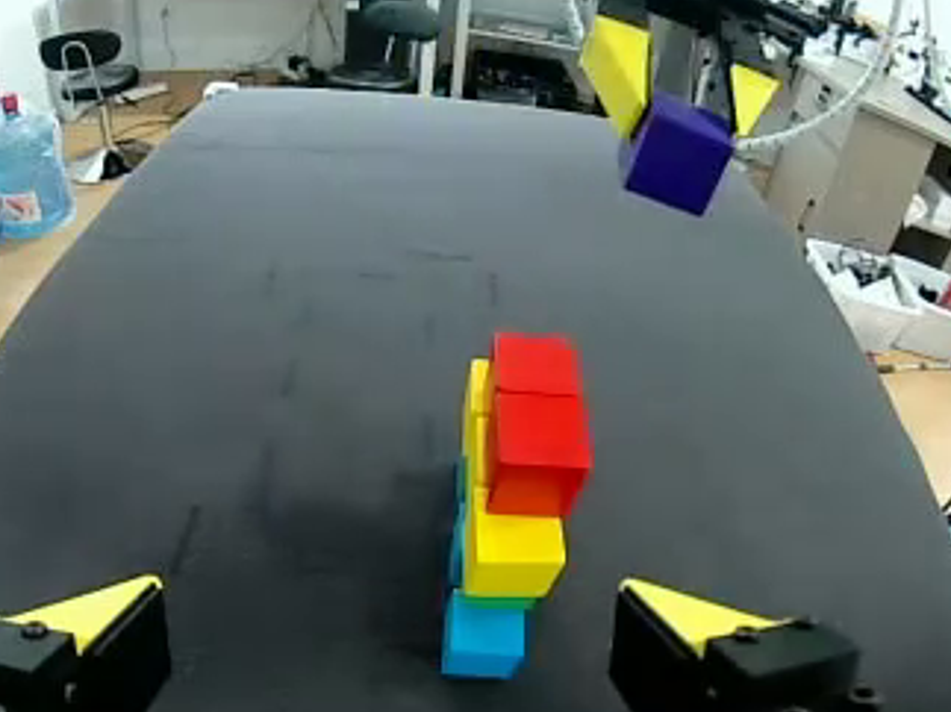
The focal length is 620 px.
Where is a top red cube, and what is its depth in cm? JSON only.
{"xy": [525, 363], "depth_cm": 22.3}
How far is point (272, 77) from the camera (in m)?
3.058
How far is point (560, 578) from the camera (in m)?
0.285
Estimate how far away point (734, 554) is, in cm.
29.3
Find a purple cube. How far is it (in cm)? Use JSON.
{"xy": [675, 157], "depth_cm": 17.9}
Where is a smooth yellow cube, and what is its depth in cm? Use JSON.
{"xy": [513, 554], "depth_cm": 19.6}
